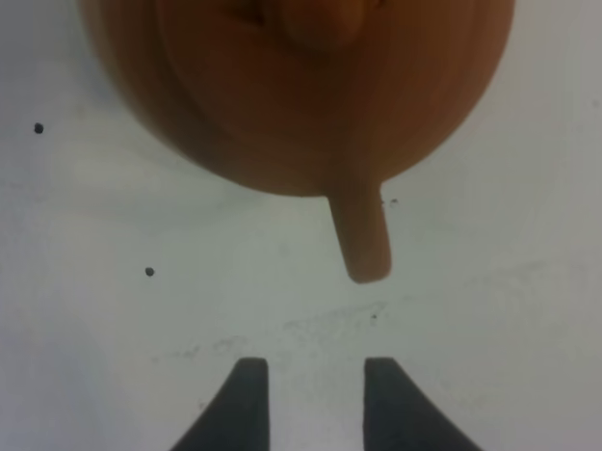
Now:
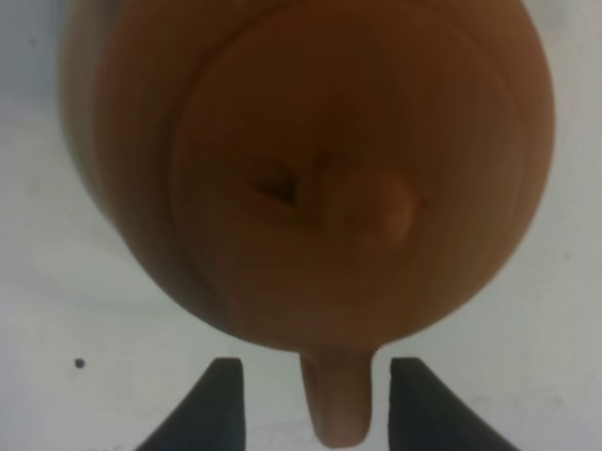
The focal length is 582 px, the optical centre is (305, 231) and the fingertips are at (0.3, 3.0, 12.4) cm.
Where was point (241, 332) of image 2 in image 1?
[259, 181]
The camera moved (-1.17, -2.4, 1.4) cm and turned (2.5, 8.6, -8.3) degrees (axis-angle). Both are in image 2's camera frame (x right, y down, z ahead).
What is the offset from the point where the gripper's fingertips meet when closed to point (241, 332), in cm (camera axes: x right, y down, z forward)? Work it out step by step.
In image 1: (259, 181)
Lens distortion: small
Without the rotation = (259, 181) rotated by (-2.5, -8.6, 8.3) degrees = (176, 193)
Shift in y = 193 - 332 = -139 px
Pixels from centre = 193 - 231 = -38 px
Depth = (focal length × move down - pixels from centre × move ahead) / shift = (582 × (-2.4) - (-38) × 1.4) / (-139) = (-1396.8 - (-53.2)) / (-139) = -1343.6 / (-139) = 9.7 cm
Right of the camera = (x - centre x) × depth / focal length = (241 - 305) × 9.7 / 582 = -1.1 cm
Down from the camera = (y - centre y) × depth / focal length = (332 - 231) × 9.7 / 582 = 1.7 cm
From the fingertips = (right, down, depth) - fingertips = (-1.1, 1.7, 9.7) - (0.3, 3.0, 12.4) = (-1.4, -1.3, -2.7) cm
Between the fingers? no
